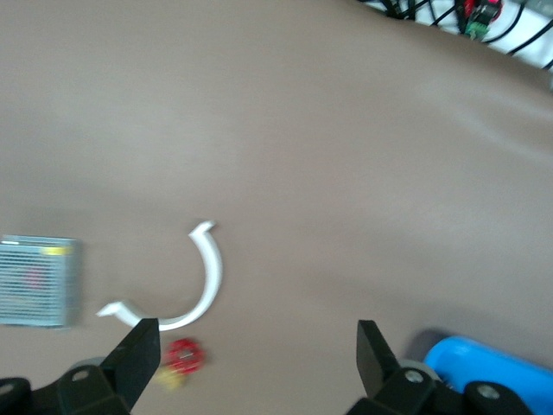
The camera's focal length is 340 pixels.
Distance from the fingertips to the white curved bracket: 376 millimeters.
